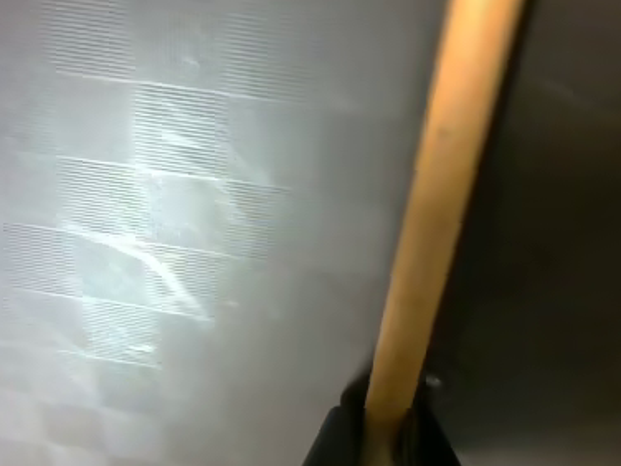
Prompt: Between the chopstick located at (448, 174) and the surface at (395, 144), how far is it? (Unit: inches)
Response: That's roughly 0.3 in.

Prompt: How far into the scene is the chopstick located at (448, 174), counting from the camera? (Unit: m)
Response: 0.071 m.

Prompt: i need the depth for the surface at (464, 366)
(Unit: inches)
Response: Roughly 3.5 in.

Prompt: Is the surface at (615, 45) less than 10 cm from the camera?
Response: Yes.

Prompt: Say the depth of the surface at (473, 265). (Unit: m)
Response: About 0.080 m.

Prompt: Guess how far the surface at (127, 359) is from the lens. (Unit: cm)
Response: Around 9.7 cm.

